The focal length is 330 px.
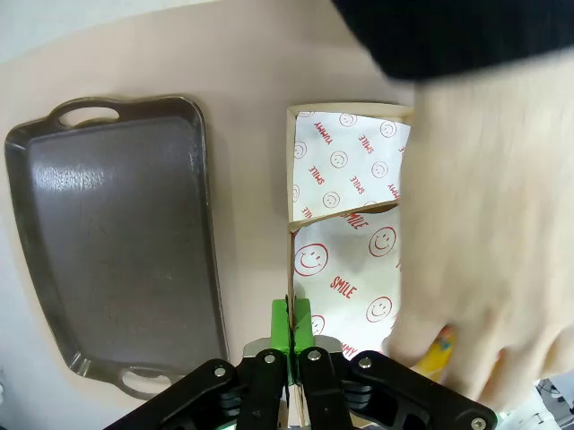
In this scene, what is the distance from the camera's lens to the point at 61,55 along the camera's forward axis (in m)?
0.290

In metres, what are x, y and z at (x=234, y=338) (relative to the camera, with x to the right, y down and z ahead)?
(-0.068, 0.154, 0.400)

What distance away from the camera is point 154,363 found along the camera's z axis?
41.5cm

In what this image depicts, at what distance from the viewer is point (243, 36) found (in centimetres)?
29.2

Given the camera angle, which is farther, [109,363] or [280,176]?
[109,363]

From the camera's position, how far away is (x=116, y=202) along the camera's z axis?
0.342 metres

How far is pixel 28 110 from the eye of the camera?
30.8 centimetres

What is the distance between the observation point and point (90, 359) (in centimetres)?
42.4

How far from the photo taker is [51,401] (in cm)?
48.0

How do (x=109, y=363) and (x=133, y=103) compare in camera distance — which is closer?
(x=133, y=103)

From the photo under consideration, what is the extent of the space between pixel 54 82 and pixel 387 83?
389mm

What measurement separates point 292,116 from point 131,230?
224mm

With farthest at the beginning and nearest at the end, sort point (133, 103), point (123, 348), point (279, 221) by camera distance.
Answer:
1. point (123, 348)
2. point (279, 221)
3. point (133, 103)

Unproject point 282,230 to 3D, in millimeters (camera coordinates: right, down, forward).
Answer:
(-4, 12, 354)

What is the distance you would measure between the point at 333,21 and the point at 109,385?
0.614m

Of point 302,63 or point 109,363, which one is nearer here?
point 302,63

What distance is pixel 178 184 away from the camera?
1.103 feet

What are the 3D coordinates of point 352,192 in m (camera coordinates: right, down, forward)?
(0.069, -0.029, 0.338)

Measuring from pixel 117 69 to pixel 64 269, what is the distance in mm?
273

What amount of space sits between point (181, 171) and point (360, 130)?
192 mm

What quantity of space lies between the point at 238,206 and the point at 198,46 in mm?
177

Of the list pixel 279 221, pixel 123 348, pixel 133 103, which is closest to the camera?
pixel 133 103

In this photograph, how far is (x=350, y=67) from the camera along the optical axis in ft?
0.985
